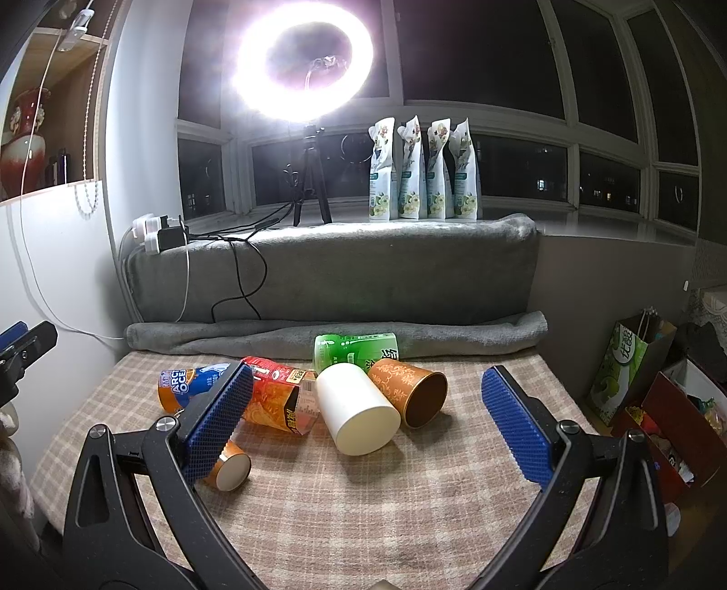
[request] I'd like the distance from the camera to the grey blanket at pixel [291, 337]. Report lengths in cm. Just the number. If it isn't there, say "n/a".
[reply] 44.7
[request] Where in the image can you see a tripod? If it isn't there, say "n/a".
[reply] [310, 170]
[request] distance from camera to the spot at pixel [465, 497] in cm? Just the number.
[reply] 20.3
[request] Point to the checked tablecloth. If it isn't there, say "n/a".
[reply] [364, 508]
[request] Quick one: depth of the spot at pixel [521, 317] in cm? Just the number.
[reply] 43.9
